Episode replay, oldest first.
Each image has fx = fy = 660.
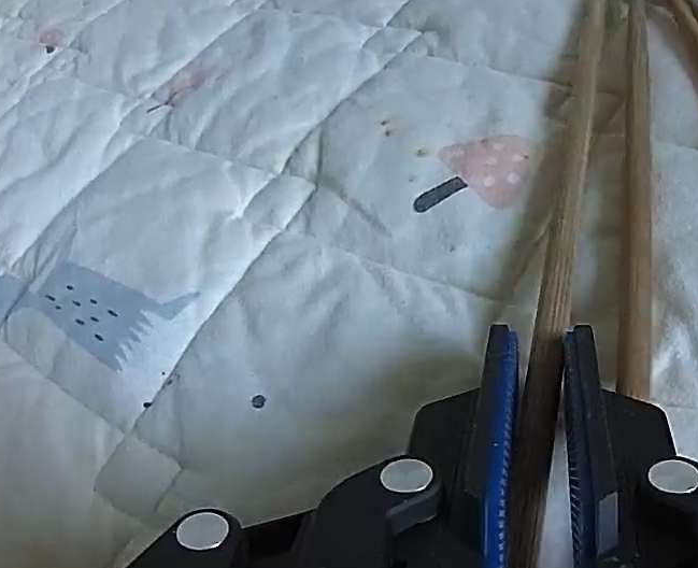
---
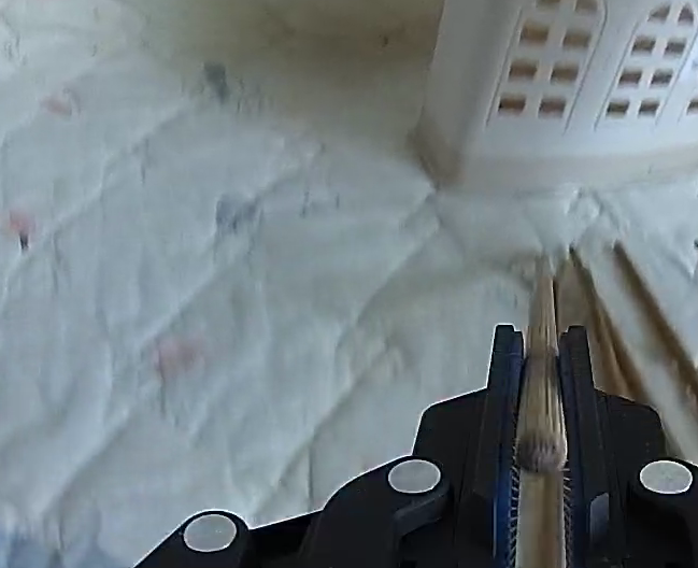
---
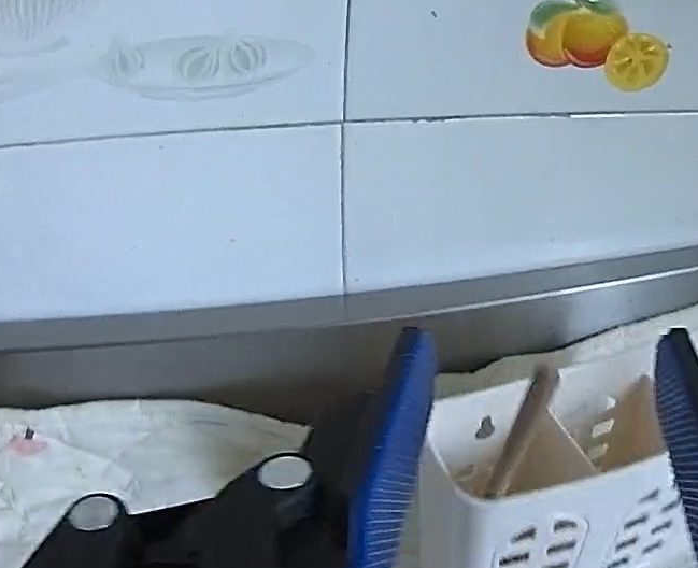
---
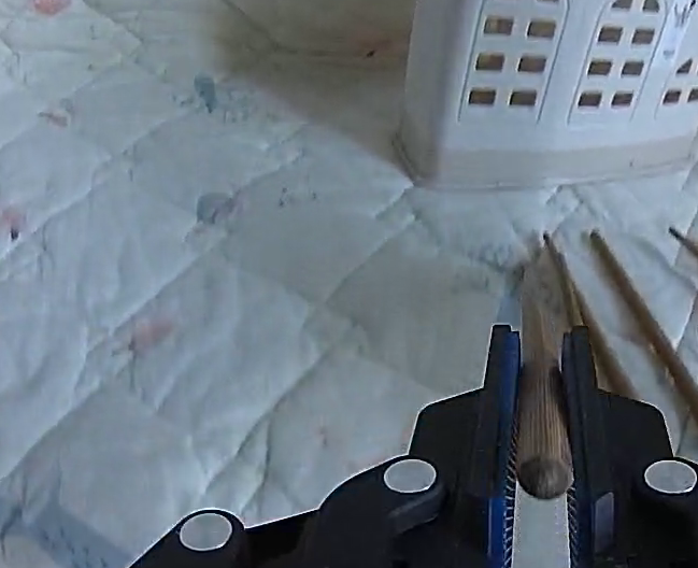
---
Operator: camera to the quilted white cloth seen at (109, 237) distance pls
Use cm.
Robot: 29.8
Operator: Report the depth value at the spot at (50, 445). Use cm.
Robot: 21.7
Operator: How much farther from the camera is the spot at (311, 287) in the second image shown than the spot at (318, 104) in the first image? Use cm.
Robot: 8.4
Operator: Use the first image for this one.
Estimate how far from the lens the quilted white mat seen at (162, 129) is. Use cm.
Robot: 20.6
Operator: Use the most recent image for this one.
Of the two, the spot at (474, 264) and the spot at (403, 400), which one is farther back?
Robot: spot at (474, 264)
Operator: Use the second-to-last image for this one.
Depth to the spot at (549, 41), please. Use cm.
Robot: 33.7
